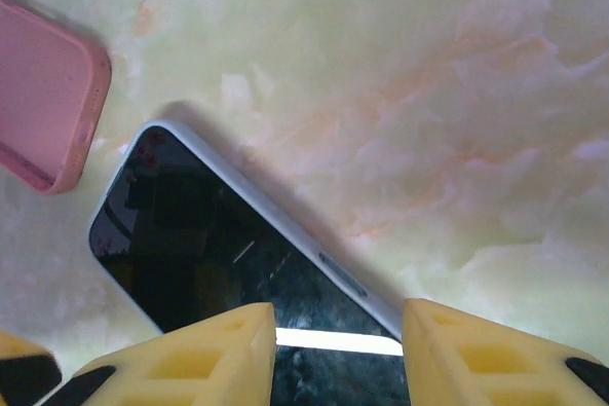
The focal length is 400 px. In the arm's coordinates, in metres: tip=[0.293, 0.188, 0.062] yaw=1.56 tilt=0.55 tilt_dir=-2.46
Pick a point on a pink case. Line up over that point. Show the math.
Pink case: pixel (55, 74)
Going straight down, the gripper lands at: (390, 264)
Gap right in the image ≈ -0.157 m
Gap up in the image ≈ 0.080 m
Image right, in the arm's axes = (cos(yaw), sin(yaw)) = (cos(1.56), sin(1.56)) = (0.011, 1.000)
Image up, in the arm's axes = (-sin(yaw), cos(yaw)) = (-1.000, 0.011)
Move = gap right × image right + gap up × image up = -0.157 × (0.011, 1.000) + 0.080 × (-1.000, 0.011) = (-0.082, -0.156) m
Goal = tip + move = (0.293, 0.188) + (-0.082, -0.156) = (0.211, 0.032) m
Distance to move = √((-0.082)² + (-0.156)²) = 0.176 m
Lined up before moving (within 0.02 m)? 0.176 ≥ 0.02, so no
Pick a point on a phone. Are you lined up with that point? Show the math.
Phone: pixel (190, 238)
Going straight down, the gripper lands at: (390, 264)
Gap right in the image ≈ -0.075 m
Gap up in the image ≈ 0.007 m
Image right, in the arm's axes = (cos(yaw), sin(yaw)) = (cos(1.56), sin(1.56)) = (0.011, 1.000)
Image up, in the arm's axes = (-sin(yaw), cos(yaw)) = (-1.000, 0.011)
Move = gap right × image right + gap up × image up = -0.075 × (0.011, 1.000) + 0.007 × (-1.000, 0.011) = (-0.008, -0.075) m
Goal = tip + move = (0.293, 0.188) + (-0.008, -0.075) = (0.285, 0.113) m
Distance to move = √((-0.008)² + (-0.075)²) = 0.075 m
Lined up (within 0.02 m)? 0.075 ≥ 0.02, so no
